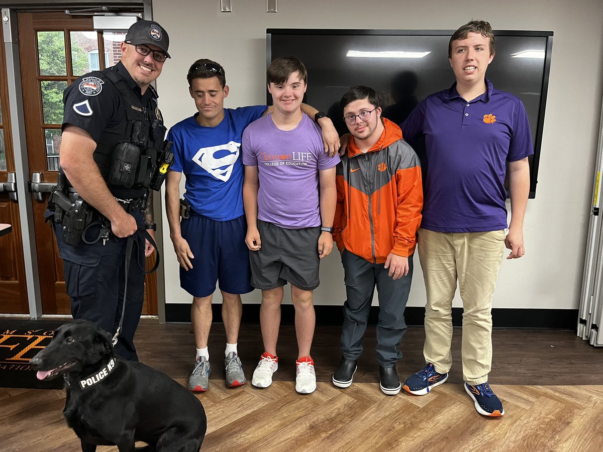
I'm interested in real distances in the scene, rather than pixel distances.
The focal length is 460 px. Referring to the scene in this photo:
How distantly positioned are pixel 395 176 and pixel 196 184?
96cm

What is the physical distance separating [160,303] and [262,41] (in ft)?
6.12

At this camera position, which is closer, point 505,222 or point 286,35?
point 505,222

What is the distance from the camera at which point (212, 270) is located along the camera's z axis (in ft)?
7.61

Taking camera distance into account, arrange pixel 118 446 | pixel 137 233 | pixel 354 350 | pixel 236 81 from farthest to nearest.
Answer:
pixel 236 81 → pixel 354 350 → pixel 137 233 → pixel 118 446

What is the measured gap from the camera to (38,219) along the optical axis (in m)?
3.20

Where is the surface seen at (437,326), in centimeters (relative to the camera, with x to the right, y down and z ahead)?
(69, 51, 231)

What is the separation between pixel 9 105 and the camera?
306cm

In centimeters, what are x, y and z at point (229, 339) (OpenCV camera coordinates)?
(-38, 61, 245)

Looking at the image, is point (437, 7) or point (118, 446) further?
point (437, 7)

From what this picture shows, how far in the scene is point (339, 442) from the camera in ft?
6.40

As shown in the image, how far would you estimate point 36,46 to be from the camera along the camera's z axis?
3.01 m

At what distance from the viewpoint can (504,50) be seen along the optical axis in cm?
271

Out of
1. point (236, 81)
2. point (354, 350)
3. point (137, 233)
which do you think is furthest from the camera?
point (236, 81)

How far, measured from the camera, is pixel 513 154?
6.93 feet

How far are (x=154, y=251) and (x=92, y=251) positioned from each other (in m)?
1.29

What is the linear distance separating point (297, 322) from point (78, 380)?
46.2 inches

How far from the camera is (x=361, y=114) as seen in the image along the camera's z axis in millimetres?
2092

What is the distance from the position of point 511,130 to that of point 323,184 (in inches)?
34.6

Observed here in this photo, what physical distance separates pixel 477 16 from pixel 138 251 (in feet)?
7.93

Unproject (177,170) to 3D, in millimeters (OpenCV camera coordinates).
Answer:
(-593, -266, 2199)

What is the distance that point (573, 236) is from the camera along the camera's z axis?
305 cm

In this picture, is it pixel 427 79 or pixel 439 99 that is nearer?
pixel 439 99
